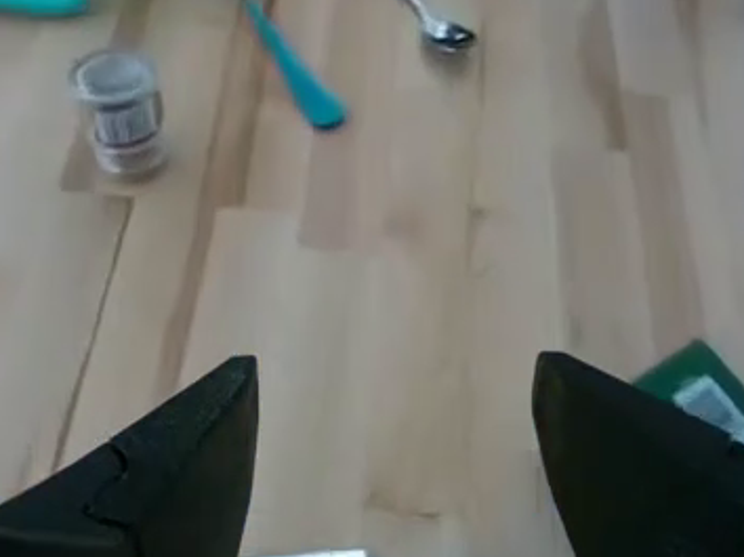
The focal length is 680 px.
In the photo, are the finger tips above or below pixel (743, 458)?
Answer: The finger tips appear above pixel (743, 458) in the photo.
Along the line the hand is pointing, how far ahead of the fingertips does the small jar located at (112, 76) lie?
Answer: About 23.7 centimeters.
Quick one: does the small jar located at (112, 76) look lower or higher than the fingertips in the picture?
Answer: The small jar located at (112, 76) is higher in the picture.
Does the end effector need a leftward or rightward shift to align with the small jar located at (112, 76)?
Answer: I'm going with left.
